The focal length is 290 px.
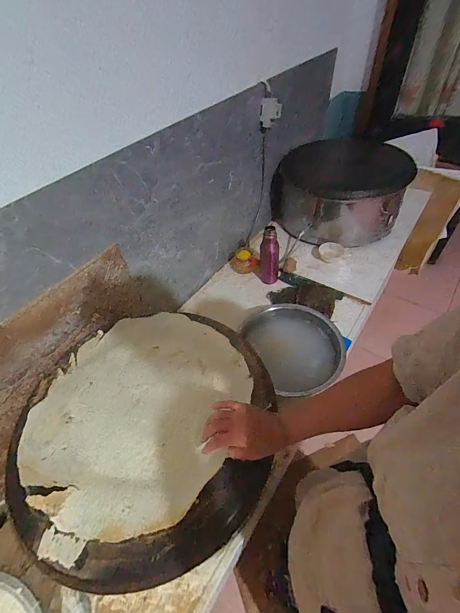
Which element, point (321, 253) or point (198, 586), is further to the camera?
point (321, 253)

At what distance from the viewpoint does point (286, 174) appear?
3.988ft

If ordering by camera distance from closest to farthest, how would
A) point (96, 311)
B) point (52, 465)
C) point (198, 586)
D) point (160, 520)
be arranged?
point (160, 520), point (52, 465), point (198, 586), point (96, 311)

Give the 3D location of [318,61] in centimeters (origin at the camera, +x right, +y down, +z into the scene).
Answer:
(36.6, -101.2, 120.9)

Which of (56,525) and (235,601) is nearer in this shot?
(56,525)

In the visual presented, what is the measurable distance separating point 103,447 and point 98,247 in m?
0.494

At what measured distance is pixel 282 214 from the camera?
4.533 ft

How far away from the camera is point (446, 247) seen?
1.787 metres

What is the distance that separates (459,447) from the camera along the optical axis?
0.217 meters

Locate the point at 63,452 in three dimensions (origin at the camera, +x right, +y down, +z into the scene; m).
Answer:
(-0.326, 0.286, 0.573)

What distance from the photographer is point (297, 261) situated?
1301 millimetres

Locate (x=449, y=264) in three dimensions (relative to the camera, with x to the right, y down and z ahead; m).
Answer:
(1.375, -0.262, 1.834)

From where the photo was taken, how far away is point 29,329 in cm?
72.3

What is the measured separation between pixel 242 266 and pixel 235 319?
10.50 inches

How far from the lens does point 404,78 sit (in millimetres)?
1460

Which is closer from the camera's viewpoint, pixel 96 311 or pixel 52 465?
pixel 52 465

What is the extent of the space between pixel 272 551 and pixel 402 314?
152.1cm

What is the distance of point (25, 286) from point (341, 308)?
1.010 m

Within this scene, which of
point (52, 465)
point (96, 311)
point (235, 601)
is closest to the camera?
point (52, 465)

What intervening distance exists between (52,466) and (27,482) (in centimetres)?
4.2

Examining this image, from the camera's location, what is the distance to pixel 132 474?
536 millimetres

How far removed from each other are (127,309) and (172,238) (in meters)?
0.293

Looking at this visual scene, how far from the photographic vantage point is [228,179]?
1.135 m
